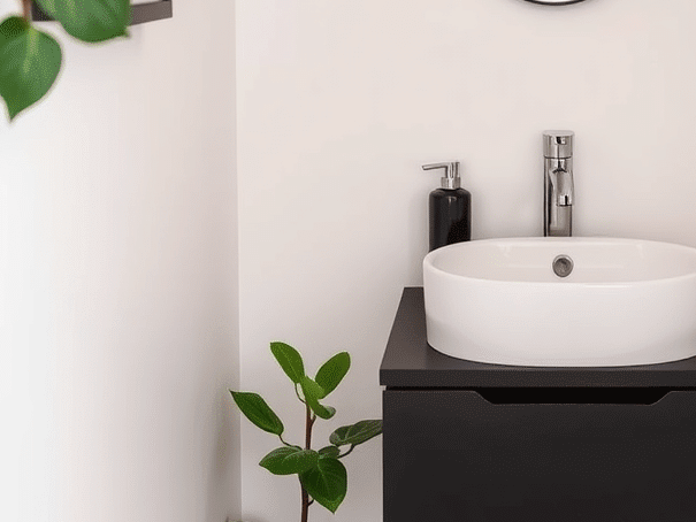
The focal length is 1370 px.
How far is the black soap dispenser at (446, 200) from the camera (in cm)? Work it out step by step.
Edge pixels: (442, 162), (449, 244)
Actual size ≈ 13.3 cm
Size in the image = √((449 − 442)² + (244 − 162)²) = 82 px
Depth = focal length × actual size ÷ size in the image = 1370 × 13.3 ÷ 82 = 222.2 cm
